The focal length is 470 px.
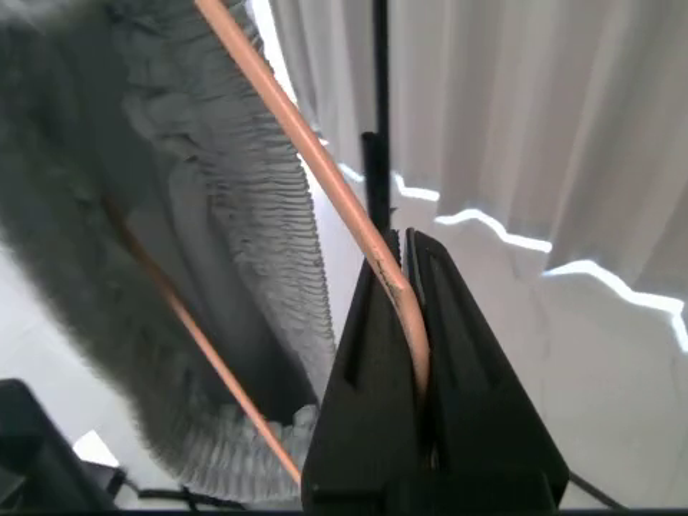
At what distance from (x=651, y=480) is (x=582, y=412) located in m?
0.193

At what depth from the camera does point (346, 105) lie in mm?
1680

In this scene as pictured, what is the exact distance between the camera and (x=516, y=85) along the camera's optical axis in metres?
1.198

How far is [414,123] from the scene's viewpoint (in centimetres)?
154.3

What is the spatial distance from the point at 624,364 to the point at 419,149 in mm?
915

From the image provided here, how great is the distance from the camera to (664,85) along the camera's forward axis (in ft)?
3.142

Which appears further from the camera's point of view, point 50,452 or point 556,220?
point 556,220

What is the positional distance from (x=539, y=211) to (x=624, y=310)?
1.221 ft

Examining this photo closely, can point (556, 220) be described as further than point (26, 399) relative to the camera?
Yes

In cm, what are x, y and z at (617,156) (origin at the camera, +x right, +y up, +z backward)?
(68.0, 25.2, -112.0)

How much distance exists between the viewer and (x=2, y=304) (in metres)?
1.496

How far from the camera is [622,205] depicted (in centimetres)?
119.3

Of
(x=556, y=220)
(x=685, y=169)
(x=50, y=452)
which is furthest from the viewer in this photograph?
(x=556, y=220)

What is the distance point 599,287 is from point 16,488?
1.414 metres

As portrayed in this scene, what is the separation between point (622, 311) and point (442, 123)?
0.763m

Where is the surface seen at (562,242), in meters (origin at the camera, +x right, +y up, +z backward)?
(0.649, 0.045, -1.347)

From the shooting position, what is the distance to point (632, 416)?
109.0cm

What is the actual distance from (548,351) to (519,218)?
441mm

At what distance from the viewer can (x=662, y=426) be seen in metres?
1.066

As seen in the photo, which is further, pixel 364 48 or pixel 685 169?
pixel 364 48

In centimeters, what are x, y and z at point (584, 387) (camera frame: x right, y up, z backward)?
(61.4, -33.2, -115.4)

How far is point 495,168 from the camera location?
4.672ft

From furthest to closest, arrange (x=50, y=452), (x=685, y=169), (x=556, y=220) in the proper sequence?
(x=556, y=220) → (x=685, y=169) → (x=50, y=452)
